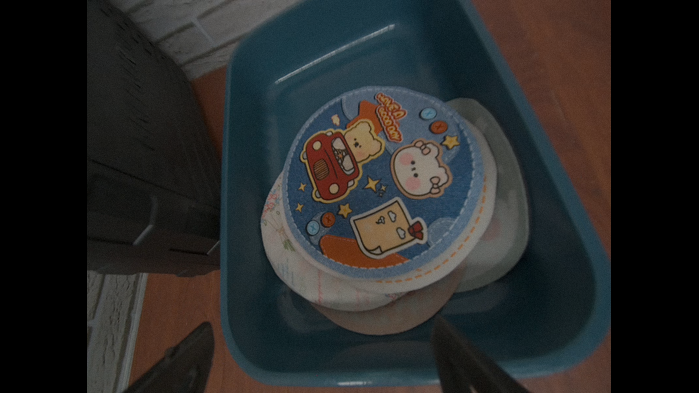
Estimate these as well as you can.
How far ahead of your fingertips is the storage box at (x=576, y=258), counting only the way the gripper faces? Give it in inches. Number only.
1.3
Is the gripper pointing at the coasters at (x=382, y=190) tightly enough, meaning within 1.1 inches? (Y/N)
N
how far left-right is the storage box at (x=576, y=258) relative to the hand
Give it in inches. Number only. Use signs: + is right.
+5.6
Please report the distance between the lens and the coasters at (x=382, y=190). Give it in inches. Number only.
7.8
